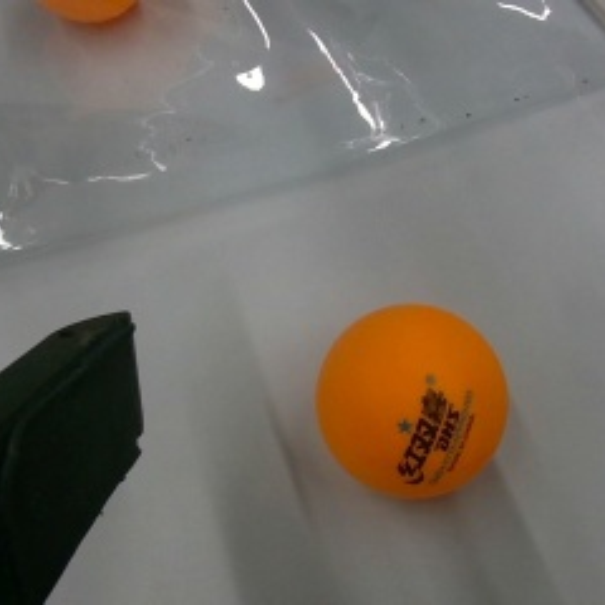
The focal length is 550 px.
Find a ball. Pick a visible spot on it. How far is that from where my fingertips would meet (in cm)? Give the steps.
Where the fingertips would meet: pixel (382, 333), depth ≈ 11.2 cm
Ball: pixel (412, 384), depth ≈ 9.8 cm
Ahead = object depth - fingertip depth = 9.8 - 11.2 = -1.4 cm
Right of the fingertips ≈ 0.4 cm
Down from the fingertips ≈ 0.8 cm
Straight-line distance = sqrt(ahead^2 + right^2 + down^2) = sqrt((-1.4)^2 + 0.4^2 + 0.8^2) = 1.7 cm
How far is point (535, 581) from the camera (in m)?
0.120
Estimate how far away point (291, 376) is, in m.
0.135
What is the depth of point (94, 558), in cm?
11.7
